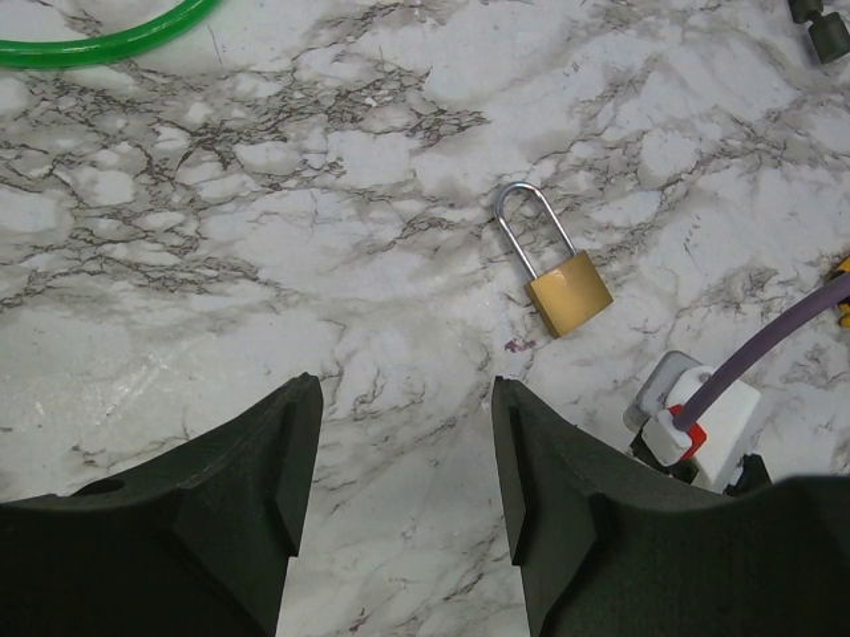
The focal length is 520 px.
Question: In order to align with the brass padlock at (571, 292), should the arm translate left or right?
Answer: Right

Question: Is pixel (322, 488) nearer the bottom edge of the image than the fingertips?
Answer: Yes

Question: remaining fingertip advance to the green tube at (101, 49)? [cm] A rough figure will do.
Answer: 23 centimeters

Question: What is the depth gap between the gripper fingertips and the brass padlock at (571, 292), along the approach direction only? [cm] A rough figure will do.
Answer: 18 centimeters

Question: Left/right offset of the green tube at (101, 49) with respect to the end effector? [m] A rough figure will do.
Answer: 0.18 meters to the left

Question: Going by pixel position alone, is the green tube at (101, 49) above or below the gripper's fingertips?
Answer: Above

